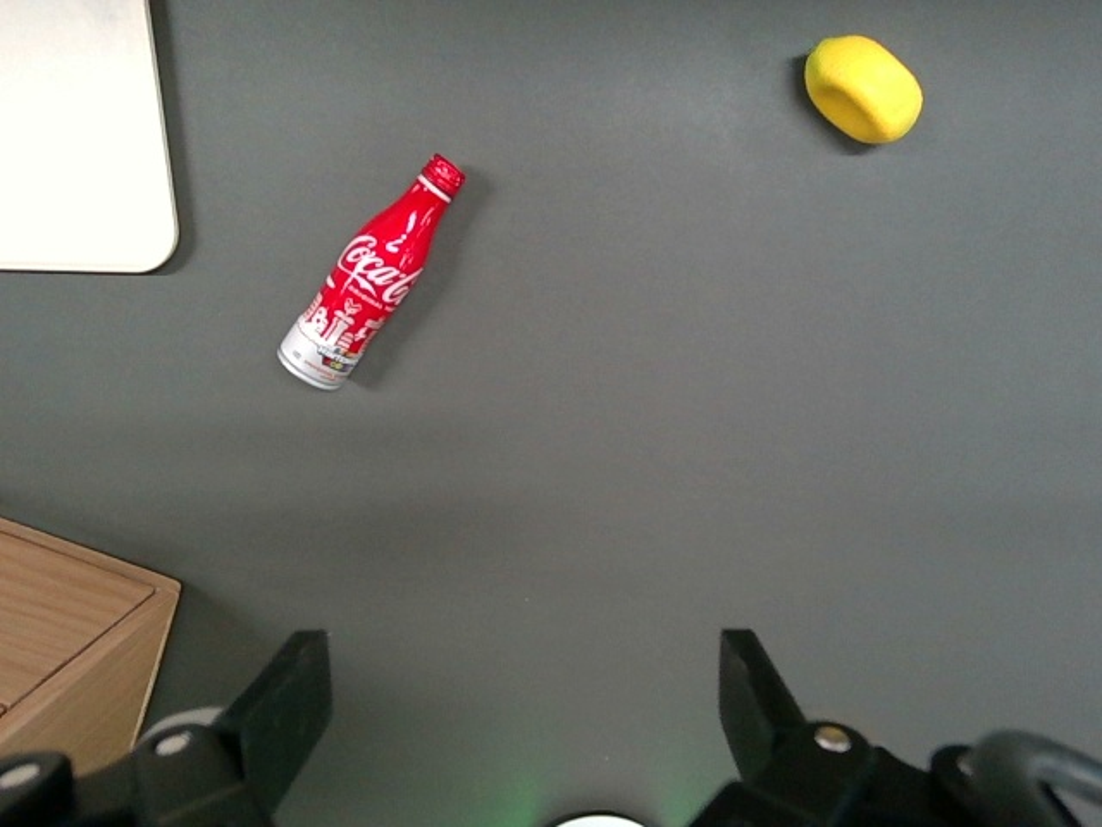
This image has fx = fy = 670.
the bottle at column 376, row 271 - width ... 5 centimeters
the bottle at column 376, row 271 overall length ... 19 centimeters
